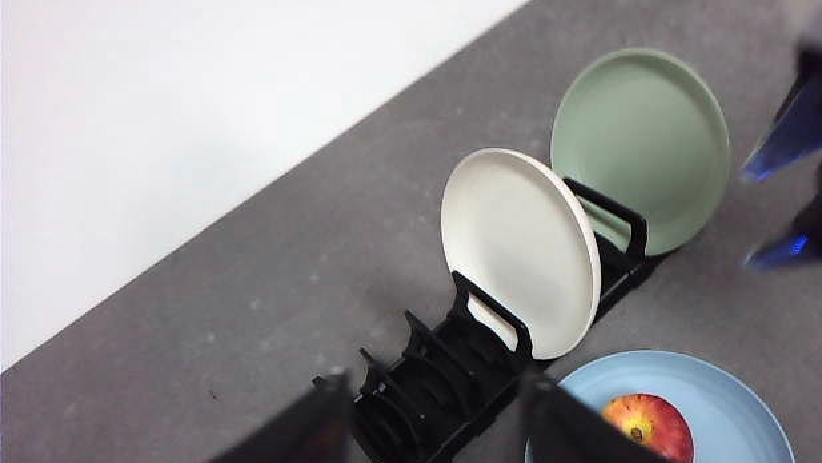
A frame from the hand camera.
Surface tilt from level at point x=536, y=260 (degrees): 58
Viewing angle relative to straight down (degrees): 46
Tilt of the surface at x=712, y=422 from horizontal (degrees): 6
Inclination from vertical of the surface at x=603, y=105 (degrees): 35
